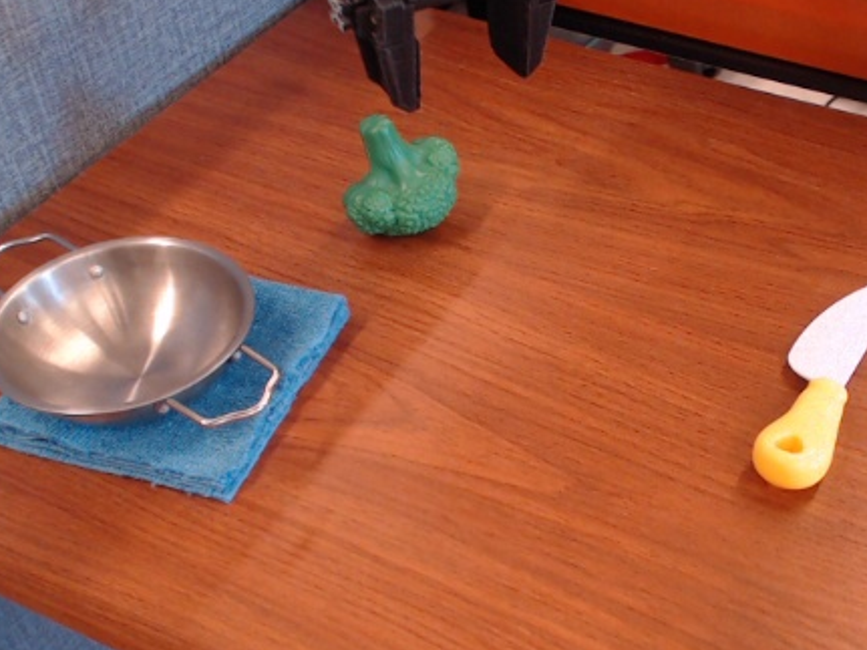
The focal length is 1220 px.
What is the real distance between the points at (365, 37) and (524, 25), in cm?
6.4
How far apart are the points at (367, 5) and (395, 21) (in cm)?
1.2
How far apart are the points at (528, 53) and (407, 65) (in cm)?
5.7
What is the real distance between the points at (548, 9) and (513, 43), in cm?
2.4
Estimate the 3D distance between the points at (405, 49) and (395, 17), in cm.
1.5
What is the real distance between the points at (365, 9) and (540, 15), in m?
0.074
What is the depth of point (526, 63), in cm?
50.4
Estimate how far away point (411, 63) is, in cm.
46.6
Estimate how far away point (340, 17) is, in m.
0.447
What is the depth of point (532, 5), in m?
0.483
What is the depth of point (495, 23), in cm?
51.1
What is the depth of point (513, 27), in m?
0.500
